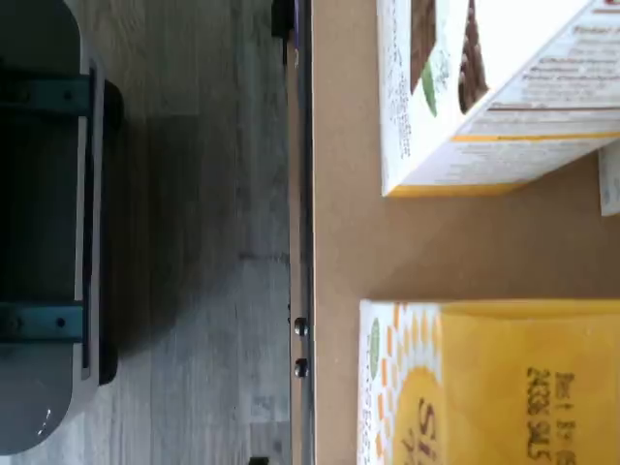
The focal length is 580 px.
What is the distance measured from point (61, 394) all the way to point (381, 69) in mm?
531

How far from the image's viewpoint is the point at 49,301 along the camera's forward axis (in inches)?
23.68

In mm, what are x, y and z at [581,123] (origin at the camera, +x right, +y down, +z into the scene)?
(65, -29, 145)

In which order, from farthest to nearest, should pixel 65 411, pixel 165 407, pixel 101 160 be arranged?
1. pixel 165 407
2. pixel 101 160
3. pixel 65 411

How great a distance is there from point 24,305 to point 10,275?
2.37 inches

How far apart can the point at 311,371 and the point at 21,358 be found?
1.575 ft

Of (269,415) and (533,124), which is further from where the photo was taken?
(269,415)

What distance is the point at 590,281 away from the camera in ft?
0.834

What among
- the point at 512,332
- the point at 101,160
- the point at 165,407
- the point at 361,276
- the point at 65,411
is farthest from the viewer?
the point at 165,407

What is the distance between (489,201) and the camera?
25.3 cm

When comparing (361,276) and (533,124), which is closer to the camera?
(533,124)

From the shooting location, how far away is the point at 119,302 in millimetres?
954

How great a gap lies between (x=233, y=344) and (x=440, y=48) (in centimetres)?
85.0

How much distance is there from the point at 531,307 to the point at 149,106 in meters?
0.962

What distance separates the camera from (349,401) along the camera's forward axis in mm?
242

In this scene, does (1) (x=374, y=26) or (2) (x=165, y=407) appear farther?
(2) (x=165, y=407)

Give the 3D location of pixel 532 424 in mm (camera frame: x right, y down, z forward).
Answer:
(39, 33, 108)

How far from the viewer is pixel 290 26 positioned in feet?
3.051

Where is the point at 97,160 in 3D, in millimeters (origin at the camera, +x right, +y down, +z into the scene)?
(-265, -99, 704)

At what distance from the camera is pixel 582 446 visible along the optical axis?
108 millimetres

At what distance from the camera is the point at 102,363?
76.8 centimetres

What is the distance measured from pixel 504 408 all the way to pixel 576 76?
2.54 inches

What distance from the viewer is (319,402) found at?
0.789 feet
